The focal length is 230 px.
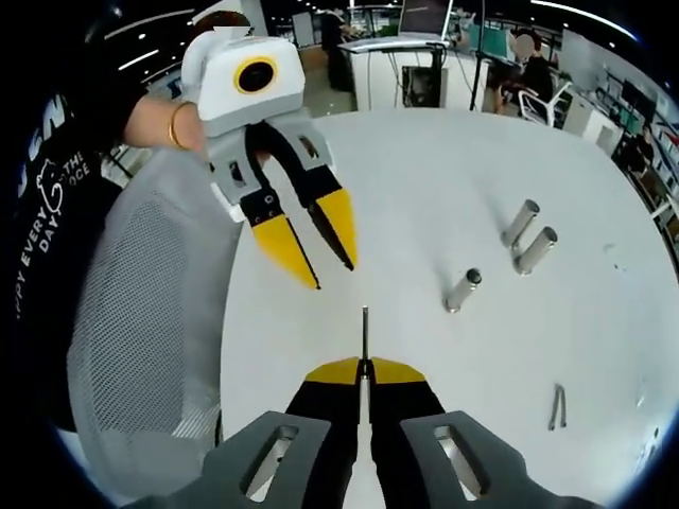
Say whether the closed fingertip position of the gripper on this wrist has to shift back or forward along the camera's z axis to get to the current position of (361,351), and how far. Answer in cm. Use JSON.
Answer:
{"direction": "forward", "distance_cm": 6.0}

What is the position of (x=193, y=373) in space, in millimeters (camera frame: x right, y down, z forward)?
(-203, 147, 205)

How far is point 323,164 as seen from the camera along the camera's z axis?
0.451ft

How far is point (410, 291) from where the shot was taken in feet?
0.691

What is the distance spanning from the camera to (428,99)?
6.059ft

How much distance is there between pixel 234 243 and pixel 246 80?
0.245m

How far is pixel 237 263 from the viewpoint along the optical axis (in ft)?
0.831

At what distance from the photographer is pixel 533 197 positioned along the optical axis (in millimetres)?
256

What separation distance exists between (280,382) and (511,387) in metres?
0.217

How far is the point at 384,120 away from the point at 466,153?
0.187 metres

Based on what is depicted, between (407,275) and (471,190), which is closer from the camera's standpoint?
(407,275)

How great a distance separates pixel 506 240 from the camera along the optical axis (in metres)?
0.219

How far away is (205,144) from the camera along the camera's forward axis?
12.0 cm

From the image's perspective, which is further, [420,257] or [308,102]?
[308,102]

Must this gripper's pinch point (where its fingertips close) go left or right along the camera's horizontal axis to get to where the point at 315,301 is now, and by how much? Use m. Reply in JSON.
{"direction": "left", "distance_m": 0.040}

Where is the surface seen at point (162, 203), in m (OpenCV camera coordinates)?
(-0.244, -0.071, 0.205)

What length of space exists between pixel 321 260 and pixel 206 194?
0.673 ft

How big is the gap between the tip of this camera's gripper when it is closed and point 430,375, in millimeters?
85

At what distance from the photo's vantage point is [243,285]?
23.5 cm

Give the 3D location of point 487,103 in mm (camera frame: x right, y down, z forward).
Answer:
(1363, -1573, 1558)

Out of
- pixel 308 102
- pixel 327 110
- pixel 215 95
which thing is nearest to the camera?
pixel 215 95

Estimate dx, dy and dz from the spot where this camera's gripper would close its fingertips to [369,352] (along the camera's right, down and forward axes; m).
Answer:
(0.011, 0.021, 0.059)

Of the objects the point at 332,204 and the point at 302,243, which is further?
the point at 302,243

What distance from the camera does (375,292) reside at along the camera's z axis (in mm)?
214

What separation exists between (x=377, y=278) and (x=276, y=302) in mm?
106

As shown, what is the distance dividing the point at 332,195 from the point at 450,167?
25.6 cm

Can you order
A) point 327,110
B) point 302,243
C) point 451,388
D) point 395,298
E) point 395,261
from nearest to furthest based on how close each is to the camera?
point 451,388
point 395,298
point 395,261
point 302,243
point 327,110
